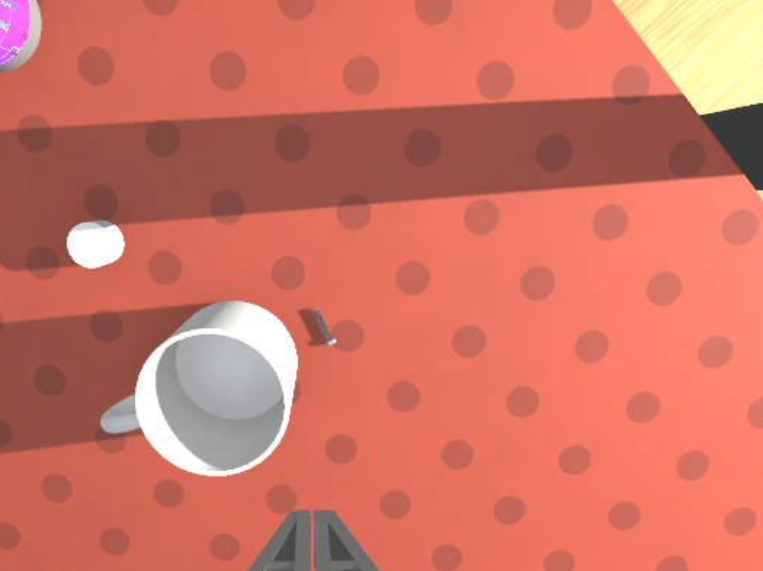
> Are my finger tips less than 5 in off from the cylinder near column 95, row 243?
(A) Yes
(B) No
(B) No
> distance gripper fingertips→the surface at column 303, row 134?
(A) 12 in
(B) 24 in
(A) 12 in
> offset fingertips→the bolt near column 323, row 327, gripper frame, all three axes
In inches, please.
0 in to the right, 0 in up and 11 in forward
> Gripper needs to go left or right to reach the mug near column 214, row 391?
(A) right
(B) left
(B) left
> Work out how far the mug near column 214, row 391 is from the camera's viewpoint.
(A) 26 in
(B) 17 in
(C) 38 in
(B) 17 in
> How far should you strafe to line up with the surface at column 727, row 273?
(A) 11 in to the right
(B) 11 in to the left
(A) 11 in to the right
